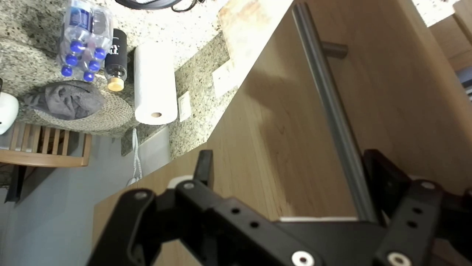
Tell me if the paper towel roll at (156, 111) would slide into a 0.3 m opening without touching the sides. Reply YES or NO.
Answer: YES
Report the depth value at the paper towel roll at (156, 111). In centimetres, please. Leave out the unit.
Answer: 99.9
